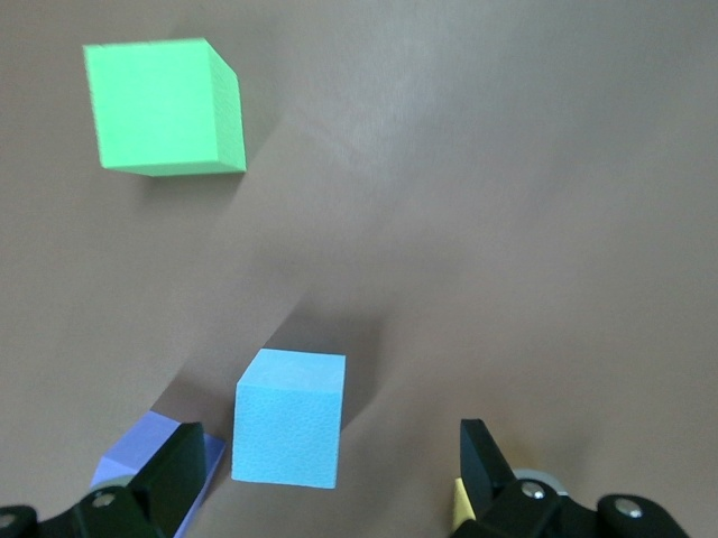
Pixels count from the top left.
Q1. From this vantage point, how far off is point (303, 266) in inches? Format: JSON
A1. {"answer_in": 11.5}

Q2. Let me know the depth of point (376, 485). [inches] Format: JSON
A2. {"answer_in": 12.3}

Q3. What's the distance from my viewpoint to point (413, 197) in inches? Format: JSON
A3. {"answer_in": 11.2}

